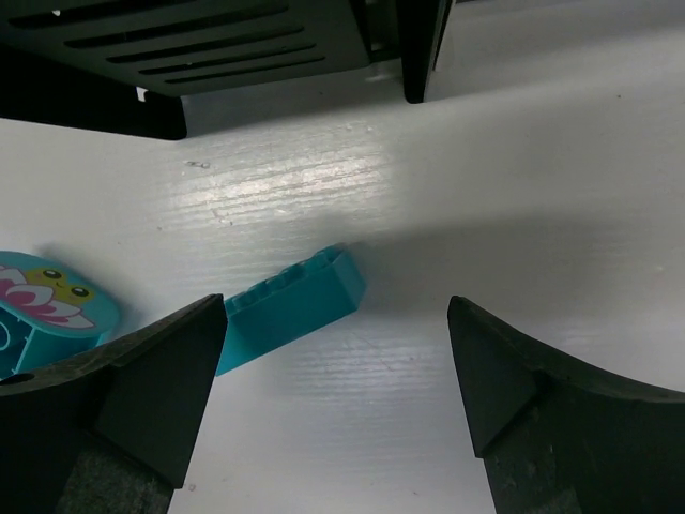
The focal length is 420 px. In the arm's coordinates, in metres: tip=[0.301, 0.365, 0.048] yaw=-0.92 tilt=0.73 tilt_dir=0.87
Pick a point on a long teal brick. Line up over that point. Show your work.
Long teal brick: pixel (287, 304)
Spot straight below the gripper: (335, 307)
Gap right in the image: about -0.017 m
Gap up in the image: about 0.001 m
Image right, in the arm's axes = (cos(yaw), sin(yaw)) = (cos(-0.92), sin(-0.92)) = (0.606, -0.796)
Image up, in the arm's axes = (-sin(yaw), cos(yaw)) = (0.796, 0.606)
Move = gap right * image right + gap up * image up = -0.017 * (0.606, -0.796) + 0.001 * (0.796, 0.606) = (-0.010, 0.014) m
Target = tip + move = (0.301, 0.365) + (-0.010, 0.014) = (0.291, 0.379) m
Length of the move = sqrt((-0.010)^2 + 0.014^2) = 0.017 m
Lined up before the move (within 0.02 m)? 0.017 < 0.02, so yes
